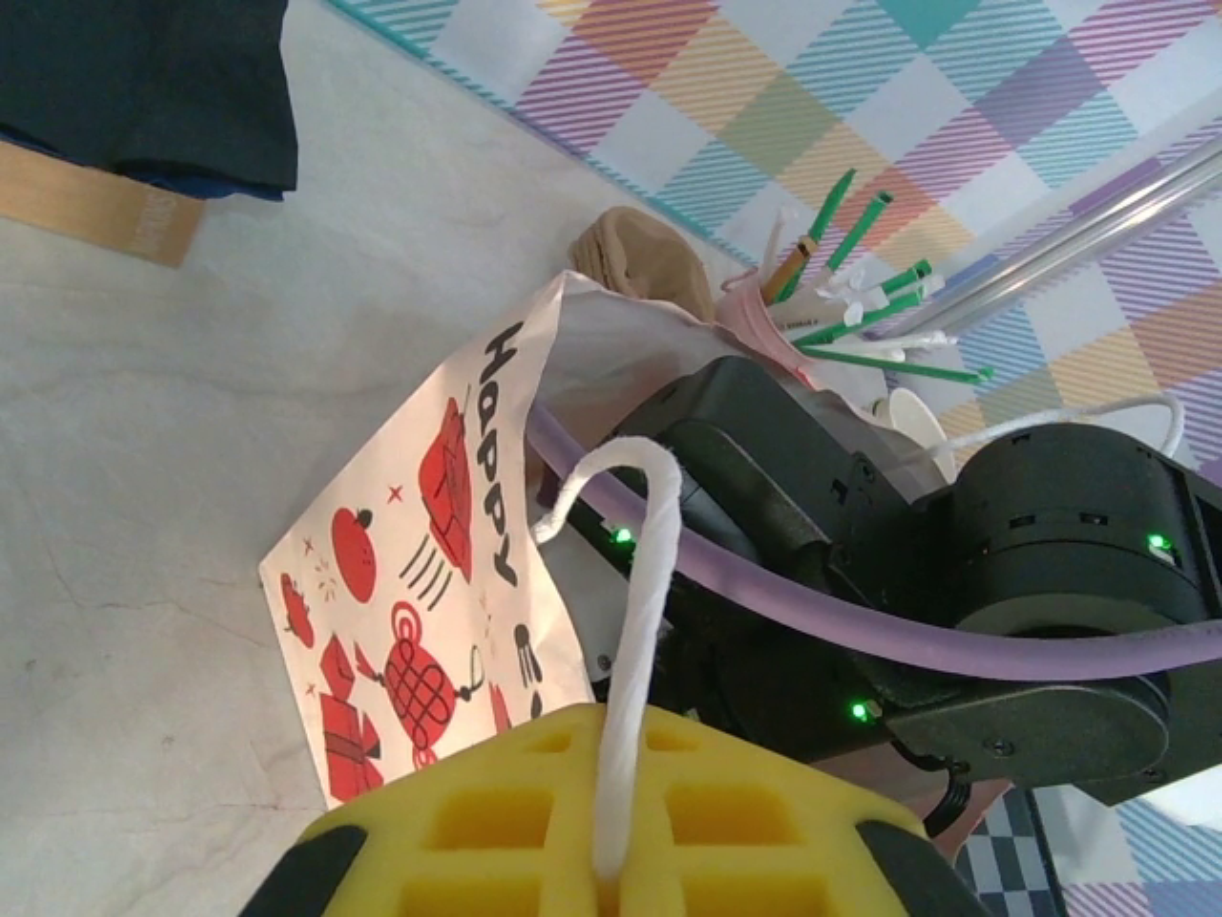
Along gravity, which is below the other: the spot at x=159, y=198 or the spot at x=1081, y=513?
The spot at x=159, y=198.
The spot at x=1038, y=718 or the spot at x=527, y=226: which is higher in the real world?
The spot at x=1038, y=718.
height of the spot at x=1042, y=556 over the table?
31.4 cm.
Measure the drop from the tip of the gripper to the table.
29.6 cm.
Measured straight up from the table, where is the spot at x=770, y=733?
21.8 cm.
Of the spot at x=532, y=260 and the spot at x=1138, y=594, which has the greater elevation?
The spot at x=1138, y=594.
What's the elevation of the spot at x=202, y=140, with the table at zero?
6.8 cm.
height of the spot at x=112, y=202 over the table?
3.8 cm.
